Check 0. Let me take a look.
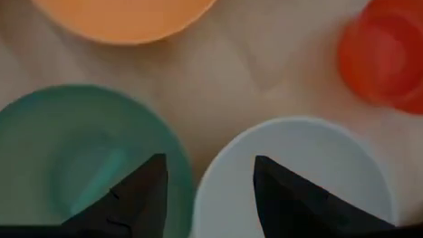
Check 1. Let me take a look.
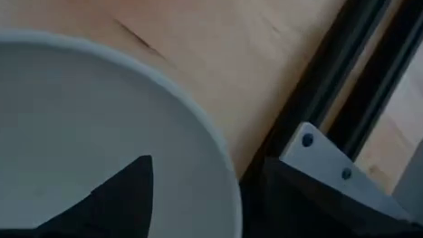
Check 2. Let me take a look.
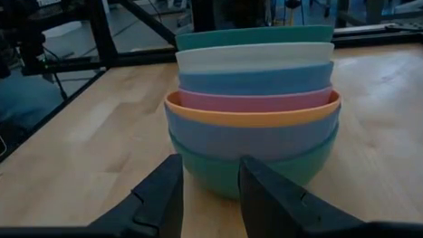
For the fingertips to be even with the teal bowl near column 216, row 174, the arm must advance 13 centimeters.
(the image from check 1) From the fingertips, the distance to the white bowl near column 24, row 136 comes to 10 centimeters.
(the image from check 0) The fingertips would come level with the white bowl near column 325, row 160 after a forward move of 14 centimeters.
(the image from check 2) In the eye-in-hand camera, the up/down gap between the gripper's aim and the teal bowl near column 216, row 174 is 8 centimeters down.
